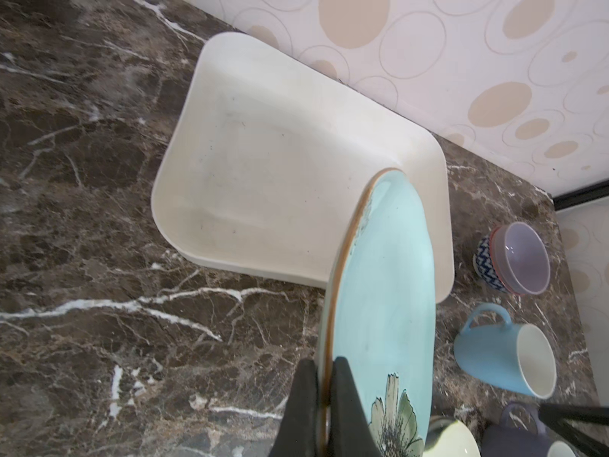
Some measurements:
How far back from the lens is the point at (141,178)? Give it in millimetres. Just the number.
301
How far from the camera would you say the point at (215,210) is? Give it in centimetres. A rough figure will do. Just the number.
32
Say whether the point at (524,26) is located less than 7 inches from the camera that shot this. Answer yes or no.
No.
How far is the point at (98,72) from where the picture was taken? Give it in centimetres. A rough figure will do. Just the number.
31
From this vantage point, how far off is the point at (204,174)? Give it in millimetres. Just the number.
326
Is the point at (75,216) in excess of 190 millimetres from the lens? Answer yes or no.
Yes.
